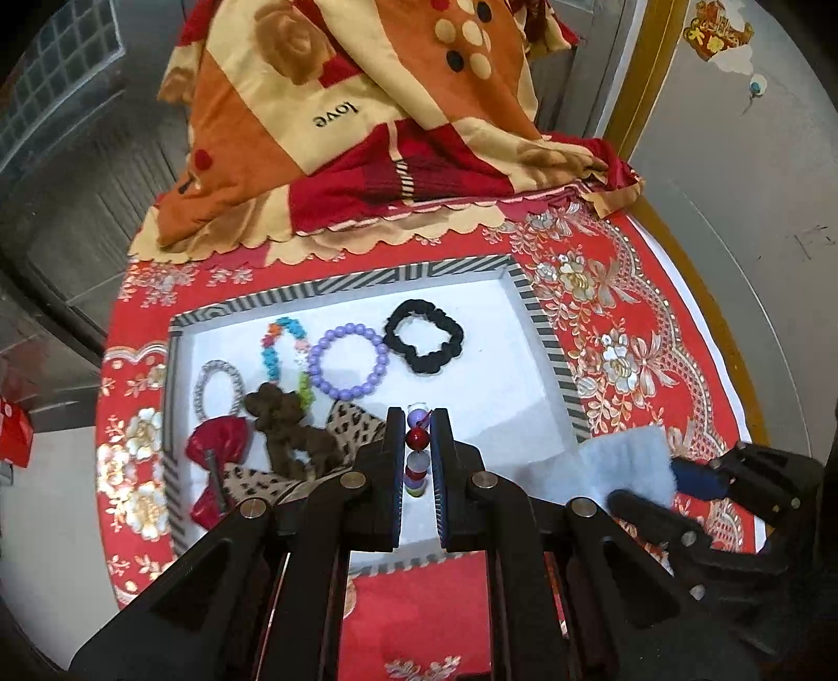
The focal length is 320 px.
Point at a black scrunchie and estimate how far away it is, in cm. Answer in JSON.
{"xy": [434, 360], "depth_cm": 26.5}
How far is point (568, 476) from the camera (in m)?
0.14
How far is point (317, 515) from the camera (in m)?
0.07
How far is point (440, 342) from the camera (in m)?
0.28
